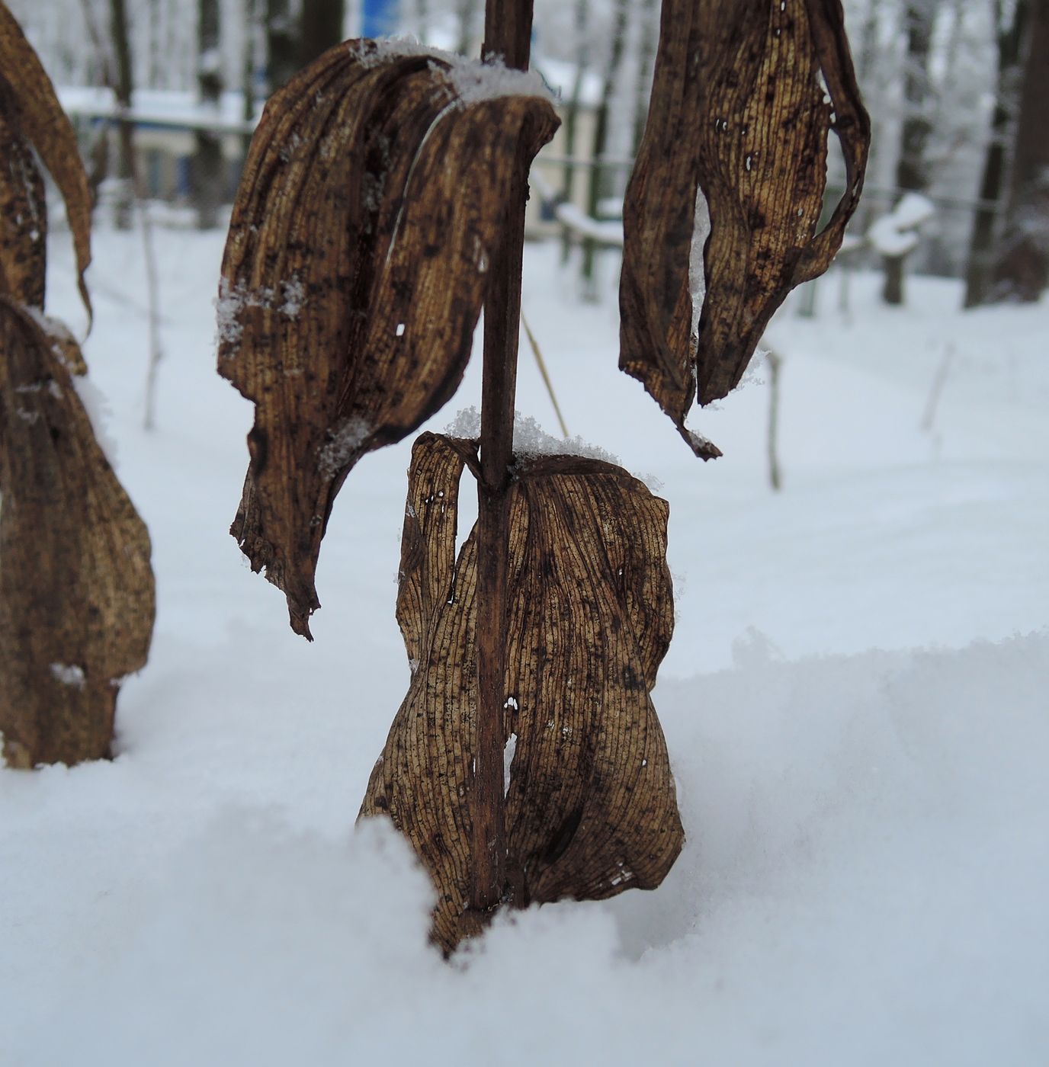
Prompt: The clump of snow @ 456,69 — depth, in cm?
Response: Roughly 20.6 cm.

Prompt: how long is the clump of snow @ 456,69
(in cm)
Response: Roughly 3.0 cm.

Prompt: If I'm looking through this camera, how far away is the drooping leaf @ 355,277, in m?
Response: Roughly 0.210 m.

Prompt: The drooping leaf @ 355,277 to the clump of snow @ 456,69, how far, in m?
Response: Roughly 0.033 m.

